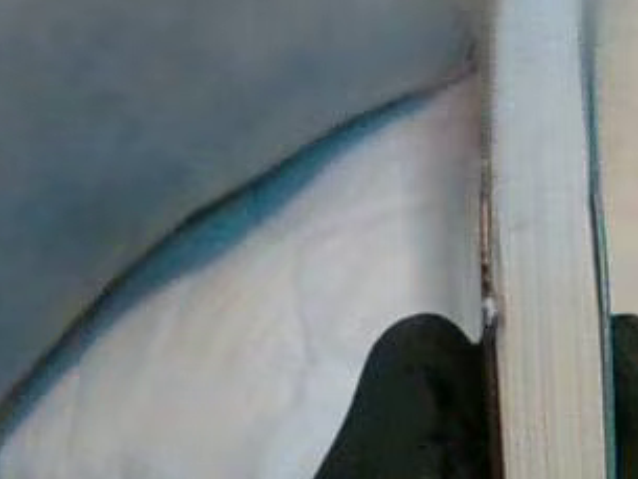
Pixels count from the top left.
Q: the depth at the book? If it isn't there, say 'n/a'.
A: It's 7.0 cm away.
